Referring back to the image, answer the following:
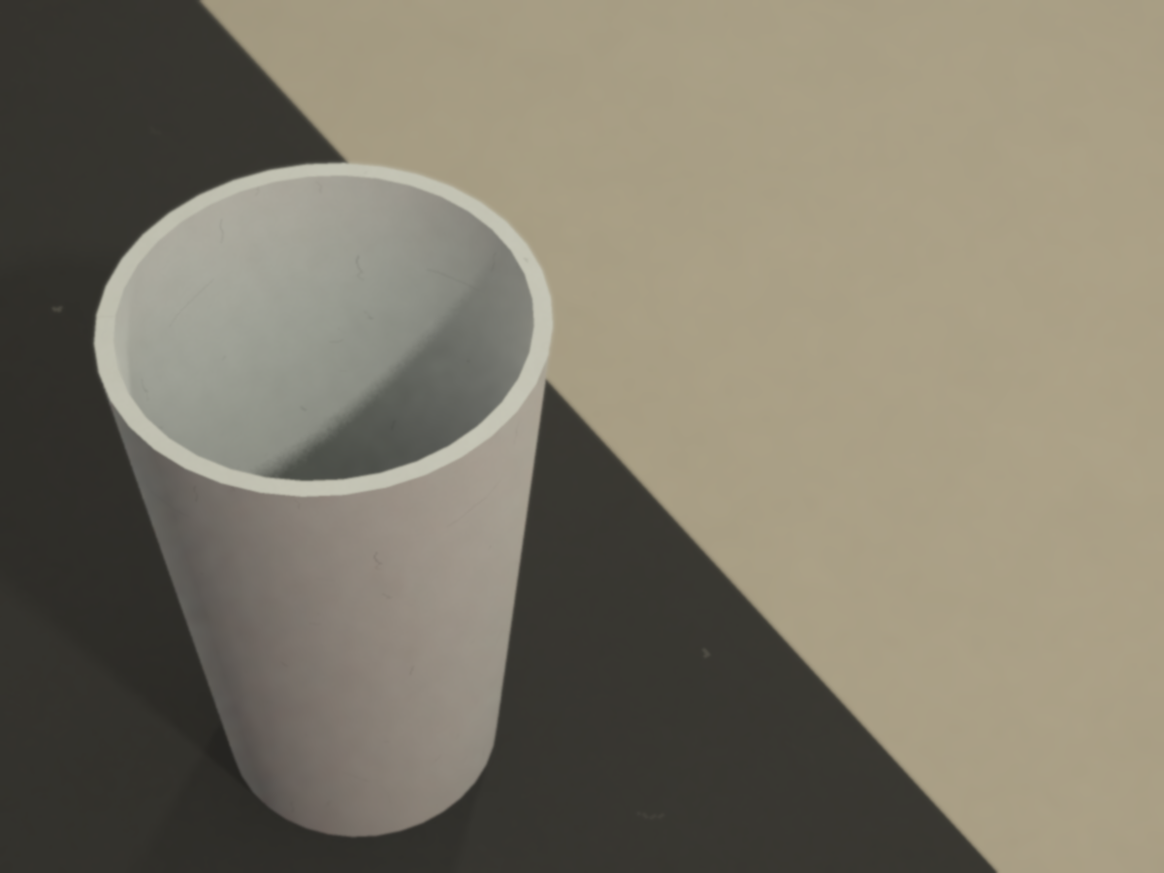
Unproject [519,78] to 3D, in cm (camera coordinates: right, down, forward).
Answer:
(-3.9, -22.2, 160.8)

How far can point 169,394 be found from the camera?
1.446 feet

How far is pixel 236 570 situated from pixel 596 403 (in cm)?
102.3

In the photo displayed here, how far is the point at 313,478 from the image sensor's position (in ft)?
1.582

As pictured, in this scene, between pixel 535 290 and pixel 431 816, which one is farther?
pixel 431 816

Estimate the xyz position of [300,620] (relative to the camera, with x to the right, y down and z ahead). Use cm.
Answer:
(-4.6, 3.0, 41.9)

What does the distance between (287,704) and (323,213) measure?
0.084 m

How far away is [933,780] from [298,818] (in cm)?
82.9

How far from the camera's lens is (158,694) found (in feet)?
1.649

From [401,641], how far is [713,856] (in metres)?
0.087

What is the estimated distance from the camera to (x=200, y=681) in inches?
19.86

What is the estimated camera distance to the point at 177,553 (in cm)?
42.3

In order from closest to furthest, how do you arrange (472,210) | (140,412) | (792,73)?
(140,412) → (472,210) → (792,73)

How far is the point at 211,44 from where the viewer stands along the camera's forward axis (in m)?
0.628

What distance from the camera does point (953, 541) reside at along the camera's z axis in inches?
53.95

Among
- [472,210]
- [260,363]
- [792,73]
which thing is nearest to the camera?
[472,210]

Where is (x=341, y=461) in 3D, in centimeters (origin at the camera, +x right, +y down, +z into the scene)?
(-4.5, 0.5, 48.1)

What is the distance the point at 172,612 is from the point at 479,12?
1174 millimetres

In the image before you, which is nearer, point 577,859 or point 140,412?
point 140,412

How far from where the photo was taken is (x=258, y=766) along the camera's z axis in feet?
1.550

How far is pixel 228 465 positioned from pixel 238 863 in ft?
0.245

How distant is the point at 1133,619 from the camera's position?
133.8cm
